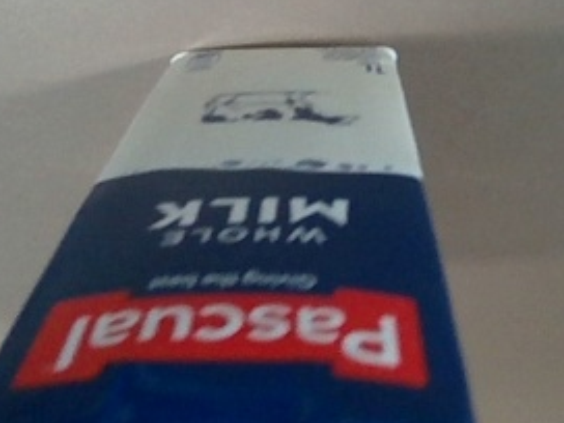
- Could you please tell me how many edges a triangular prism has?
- Nine edges
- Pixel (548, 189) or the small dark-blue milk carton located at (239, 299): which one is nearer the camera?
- the small dark-blue milk carton located at (239, 299)
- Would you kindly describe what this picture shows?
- A blue and white carton with a red brand label appears upside down against a plain, pale beige background.
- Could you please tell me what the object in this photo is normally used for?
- It is normally used for storing and pouring a drink.
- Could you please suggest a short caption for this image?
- An upside-down carton seen up close.
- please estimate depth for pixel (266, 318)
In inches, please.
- about 4.8 inches
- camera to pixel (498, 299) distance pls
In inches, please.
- about 12.1 inches
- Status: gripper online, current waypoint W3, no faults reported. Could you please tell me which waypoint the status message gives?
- W3
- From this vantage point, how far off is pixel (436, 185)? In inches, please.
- about 11.3 inches
